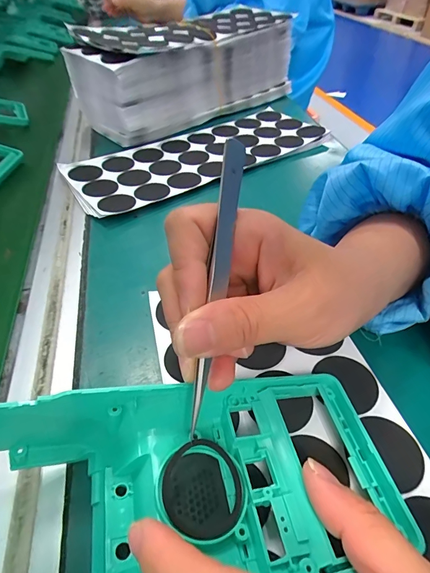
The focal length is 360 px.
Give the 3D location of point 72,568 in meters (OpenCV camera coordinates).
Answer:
(-0.058, 0.115, 0.146)

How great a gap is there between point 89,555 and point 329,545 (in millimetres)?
97

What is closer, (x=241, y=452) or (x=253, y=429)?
(x=241, y=452)

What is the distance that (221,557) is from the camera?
135mm

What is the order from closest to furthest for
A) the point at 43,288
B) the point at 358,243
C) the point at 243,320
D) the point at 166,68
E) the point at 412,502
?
the point at 243,320 → the point at 412,502 → the point at 358,243 → the point at 43,288 → the point at 166,68

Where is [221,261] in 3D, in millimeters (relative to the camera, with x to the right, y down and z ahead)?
(3, -10, 144)

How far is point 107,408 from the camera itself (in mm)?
157

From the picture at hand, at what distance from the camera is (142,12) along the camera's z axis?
1.064 m

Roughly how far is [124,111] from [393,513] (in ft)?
1.395

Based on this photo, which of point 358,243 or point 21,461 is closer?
point 21,461

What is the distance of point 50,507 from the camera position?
0.164m

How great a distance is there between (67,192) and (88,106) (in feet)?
0.528

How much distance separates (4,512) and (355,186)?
25.1 cm

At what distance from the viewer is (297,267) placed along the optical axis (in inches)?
5.97

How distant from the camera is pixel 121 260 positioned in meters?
0.292

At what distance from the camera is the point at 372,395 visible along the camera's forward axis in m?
0.189

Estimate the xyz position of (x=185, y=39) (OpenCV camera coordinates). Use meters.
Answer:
(-0.035, -0.292, 0.423)

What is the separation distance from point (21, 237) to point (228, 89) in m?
0.344

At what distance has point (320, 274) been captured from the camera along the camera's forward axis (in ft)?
0.494

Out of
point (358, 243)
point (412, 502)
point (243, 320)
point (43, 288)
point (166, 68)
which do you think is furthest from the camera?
point (166, 68)

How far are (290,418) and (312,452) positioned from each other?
1.8cm

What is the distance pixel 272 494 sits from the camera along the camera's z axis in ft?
0.466

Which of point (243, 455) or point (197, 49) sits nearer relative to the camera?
point (243, 455)
